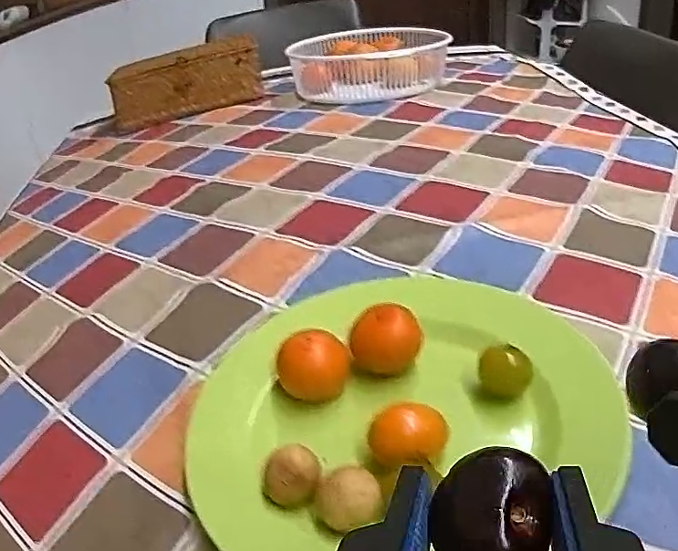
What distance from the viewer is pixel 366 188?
1.752 feet

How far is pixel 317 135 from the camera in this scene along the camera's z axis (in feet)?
2.268

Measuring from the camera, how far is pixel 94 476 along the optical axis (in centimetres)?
28.4

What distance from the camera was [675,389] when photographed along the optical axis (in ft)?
0.383

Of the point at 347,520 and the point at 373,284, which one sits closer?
the point at 347,520

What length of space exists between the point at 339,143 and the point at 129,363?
385mm

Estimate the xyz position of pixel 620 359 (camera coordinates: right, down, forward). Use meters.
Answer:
(0.162, 0.048, 0.295)

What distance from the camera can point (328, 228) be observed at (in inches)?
18.61

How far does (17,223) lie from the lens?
638 mm

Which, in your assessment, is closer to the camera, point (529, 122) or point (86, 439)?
point (86, 439)

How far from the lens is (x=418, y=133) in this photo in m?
0.654

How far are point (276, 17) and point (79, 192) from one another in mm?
732

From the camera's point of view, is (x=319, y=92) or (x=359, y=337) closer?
(x=359, y=337)

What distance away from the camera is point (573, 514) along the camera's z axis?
3.54 inches

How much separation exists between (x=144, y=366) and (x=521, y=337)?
24.2cm

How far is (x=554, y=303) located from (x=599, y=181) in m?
0.219

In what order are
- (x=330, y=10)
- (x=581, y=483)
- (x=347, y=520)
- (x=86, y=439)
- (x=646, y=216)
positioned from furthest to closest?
(x=330, y=10) > (x=646, y=216) > (x=86, y=439) > (x=347, y=520) > (x=581, y=483)

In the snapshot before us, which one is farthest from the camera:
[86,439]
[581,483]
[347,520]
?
[86,439]

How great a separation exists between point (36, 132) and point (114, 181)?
1431mm

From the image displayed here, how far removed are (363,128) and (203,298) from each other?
36.8 cm

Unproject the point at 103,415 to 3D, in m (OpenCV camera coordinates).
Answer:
(-0.152, 0.081, 0.324)

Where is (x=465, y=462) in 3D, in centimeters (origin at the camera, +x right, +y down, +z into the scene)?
(2.5, 3.9, 11.0)

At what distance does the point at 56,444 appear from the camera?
1.017 ft
